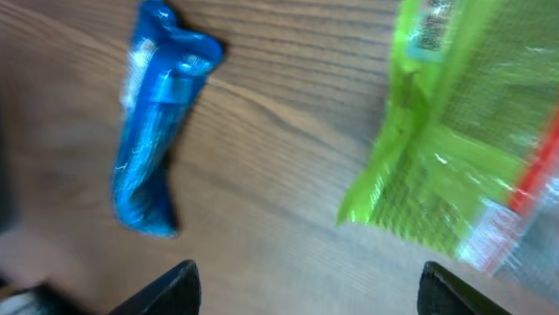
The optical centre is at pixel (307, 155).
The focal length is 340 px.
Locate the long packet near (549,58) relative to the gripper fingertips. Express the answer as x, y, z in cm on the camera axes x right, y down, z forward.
(9.2, -7.1, 3.3)
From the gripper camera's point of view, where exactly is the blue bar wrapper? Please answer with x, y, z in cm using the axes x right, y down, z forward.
(-8.0, -6.1, 20.3)
